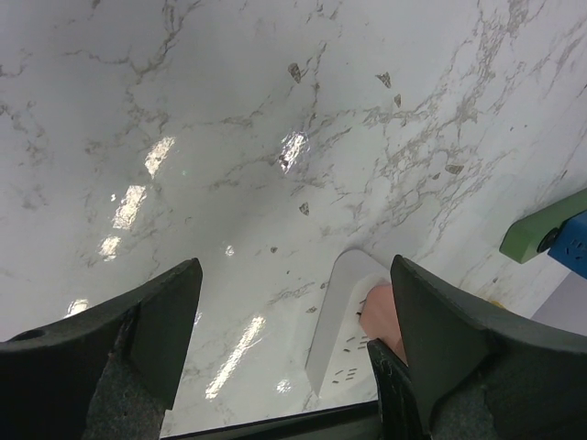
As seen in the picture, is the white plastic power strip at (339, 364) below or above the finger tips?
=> below
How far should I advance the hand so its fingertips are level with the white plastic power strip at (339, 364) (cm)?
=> 1.9
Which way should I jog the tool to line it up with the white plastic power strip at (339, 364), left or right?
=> right
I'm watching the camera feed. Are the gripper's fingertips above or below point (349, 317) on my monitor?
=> above
